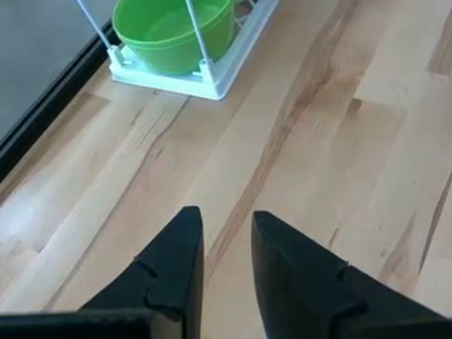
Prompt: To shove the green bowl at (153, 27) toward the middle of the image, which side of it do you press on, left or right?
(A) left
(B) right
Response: A

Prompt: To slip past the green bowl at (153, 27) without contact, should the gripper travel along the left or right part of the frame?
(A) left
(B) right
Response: B

